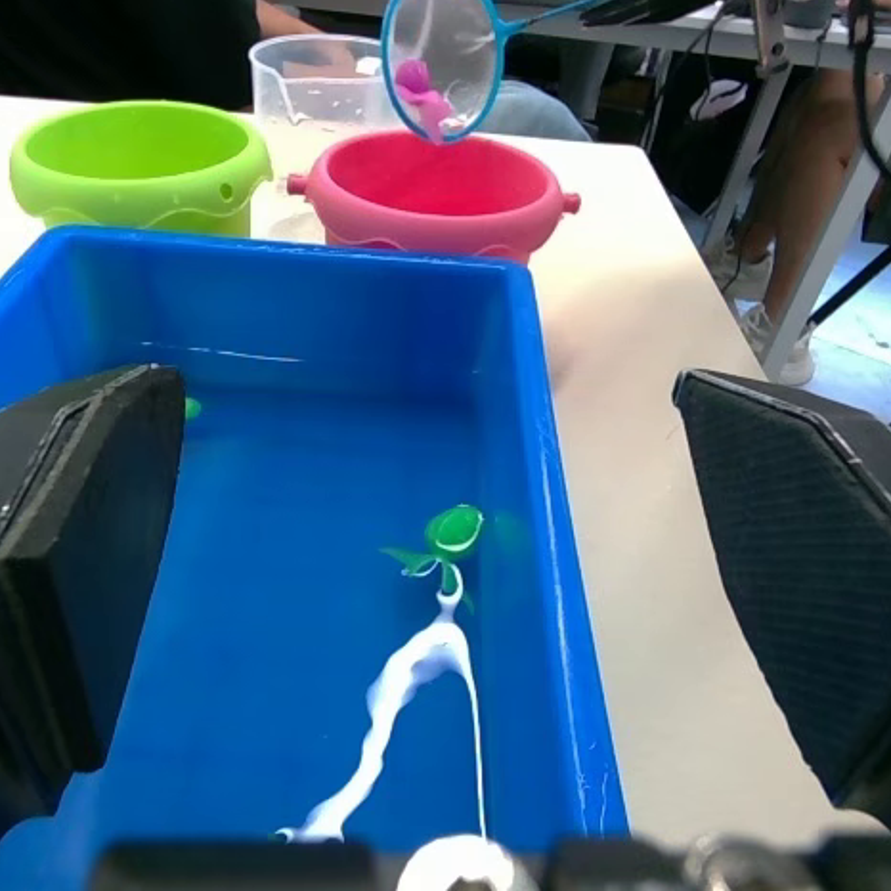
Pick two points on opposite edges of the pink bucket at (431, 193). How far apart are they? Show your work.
Actual size ≈ 13.4 cm
Endpoints: (289, 180), (579, 207)
Size in the image = √((579 - 289)² + (207 - 180)²) = 291 px
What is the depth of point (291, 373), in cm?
33.0
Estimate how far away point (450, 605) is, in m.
0.242
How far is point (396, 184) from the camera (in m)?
0.389
